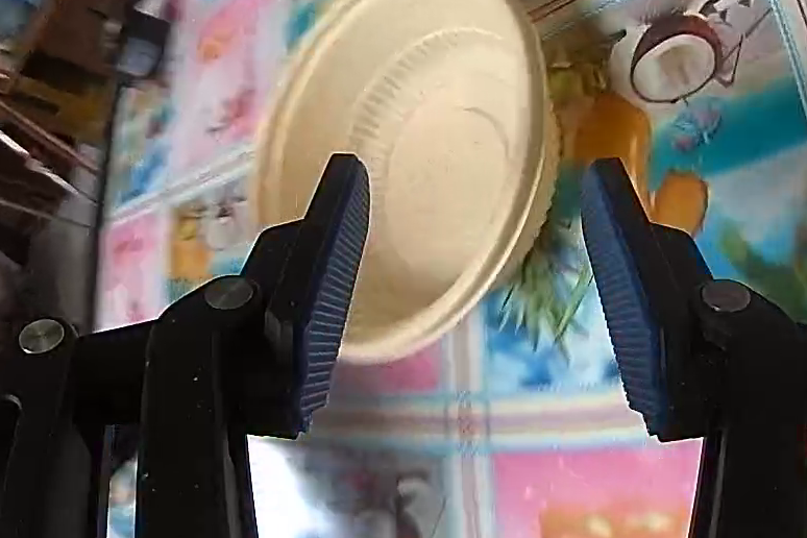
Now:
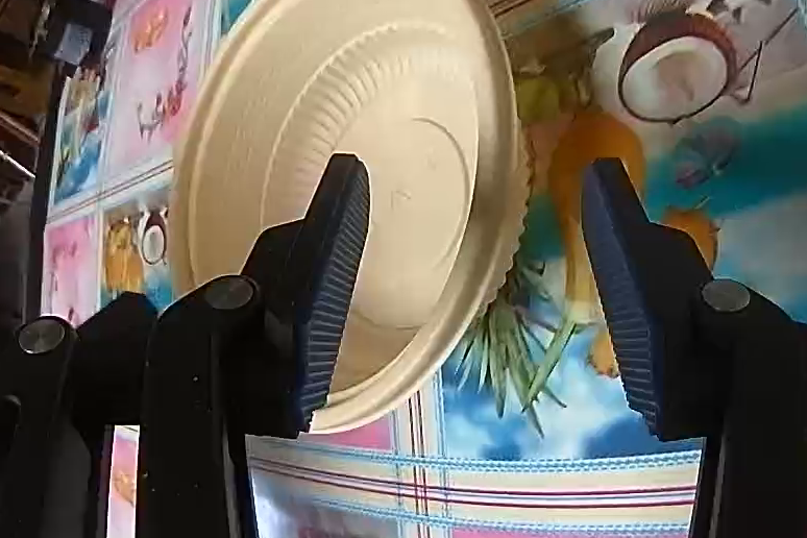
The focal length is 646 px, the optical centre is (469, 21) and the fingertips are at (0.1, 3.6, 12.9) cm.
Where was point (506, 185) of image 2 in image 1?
[537, 159]
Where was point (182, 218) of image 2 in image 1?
[263, 202]
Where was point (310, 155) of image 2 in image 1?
[374, 143]
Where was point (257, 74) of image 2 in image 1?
[327, 77]
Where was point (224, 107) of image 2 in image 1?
[299, 106]
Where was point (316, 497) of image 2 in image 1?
[372, 440]
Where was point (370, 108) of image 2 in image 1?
[428, 101]
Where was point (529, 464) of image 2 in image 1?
[558, 390]
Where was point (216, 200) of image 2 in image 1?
[295, 184]
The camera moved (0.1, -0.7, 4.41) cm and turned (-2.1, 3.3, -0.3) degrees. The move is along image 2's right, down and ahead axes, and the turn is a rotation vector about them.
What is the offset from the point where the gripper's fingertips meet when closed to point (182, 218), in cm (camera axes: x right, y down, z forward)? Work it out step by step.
Same point in image 1: (263, 202)
Lens distortion: too large to triangulate
Depth by eye ≈ 20.3 cm
Right of the camera ≈ -10.1 cm
Down from the camera ≈ 6.9 cm
From the fingertips = (right, down, depth) - fingertips = (-10.1, 6.9, 20.3) - (0.1, 3.6, 12.9) = (-10.2, 3.3, 7.4) cm
Would the fingertips close on that exact spot? no
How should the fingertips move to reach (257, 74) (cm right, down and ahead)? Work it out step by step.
Same point in image 1: (327, 77)
Lens distortion: too large to triangulate
Depth by eye ≈ 21.2 cm
Right of the camera ≈ -7.3 cm
Down from the camera ≈ 1.8 cm
From the fingertips = (right, down, depth) - fingertips = (-7.3, 1.8, 21.2) - (0.1, 3.6, 12.9) = (-7.4, -1.8, 8.3) cm
Would the fingertips close on that exact spot? no
